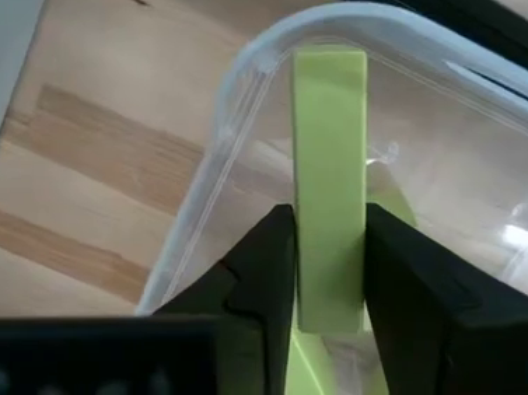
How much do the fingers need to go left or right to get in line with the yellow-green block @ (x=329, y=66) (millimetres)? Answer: Left: 3 millimeters.
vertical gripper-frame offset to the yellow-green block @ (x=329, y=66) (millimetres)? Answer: Up: 40 millimeters.
